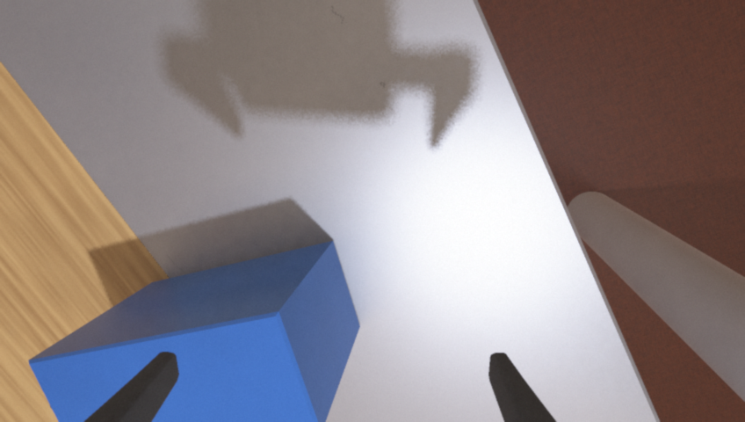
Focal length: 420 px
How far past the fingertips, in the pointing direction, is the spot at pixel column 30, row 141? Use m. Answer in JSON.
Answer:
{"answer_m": 0.15}
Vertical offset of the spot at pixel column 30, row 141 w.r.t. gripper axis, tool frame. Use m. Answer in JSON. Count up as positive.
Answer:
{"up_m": 0.03}
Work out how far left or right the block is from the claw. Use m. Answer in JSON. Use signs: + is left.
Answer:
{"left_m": 0.05}
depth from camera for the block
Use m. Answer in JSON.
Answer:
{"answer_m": 0.15}
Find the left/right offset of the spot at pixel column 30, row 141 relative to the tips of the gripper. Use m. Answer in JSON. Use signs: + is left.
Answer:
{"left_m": 0.19}
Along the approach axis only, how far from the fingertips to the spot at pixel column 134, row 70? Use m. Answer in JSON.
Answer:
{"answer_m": 0.15}
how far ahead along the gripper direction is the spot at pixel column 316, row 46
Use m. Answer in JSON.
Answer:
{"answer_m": 0.13}
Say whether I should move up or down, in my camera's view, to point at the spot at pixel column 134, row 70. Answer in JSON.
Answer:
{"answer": "up"}
